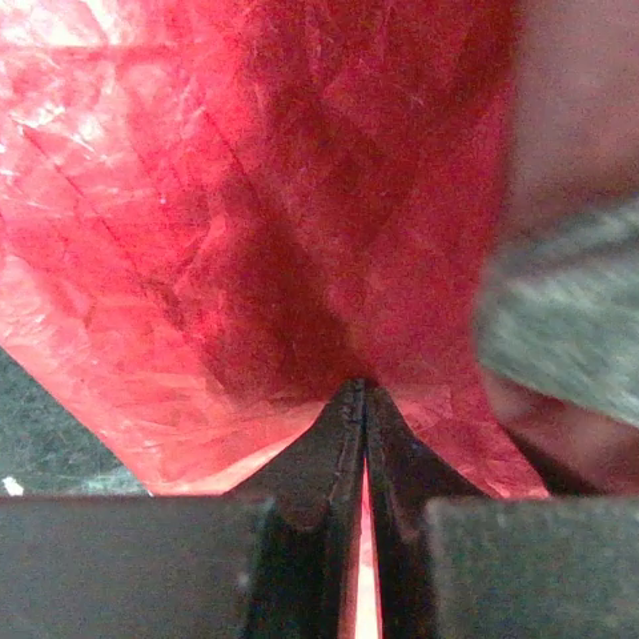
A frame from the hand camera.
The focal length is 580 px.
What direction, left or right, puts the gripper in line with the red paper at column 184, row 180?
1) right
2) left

2

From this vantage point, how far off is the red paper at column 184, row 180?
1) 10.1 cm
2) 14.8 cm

1

